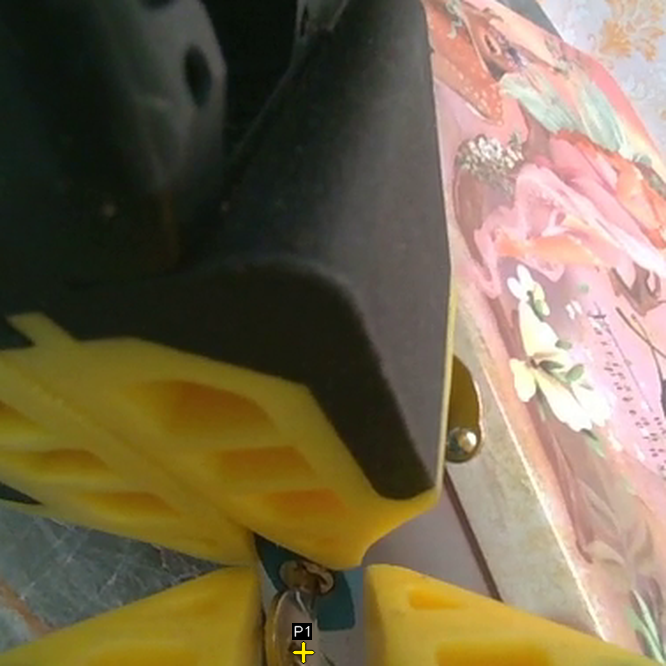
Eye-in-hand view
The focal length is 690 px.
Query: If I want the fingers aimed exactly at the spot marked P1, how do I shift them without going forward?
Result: 2 mm left, 9 mm down
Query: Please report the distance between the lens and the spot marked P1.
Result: 96 mm
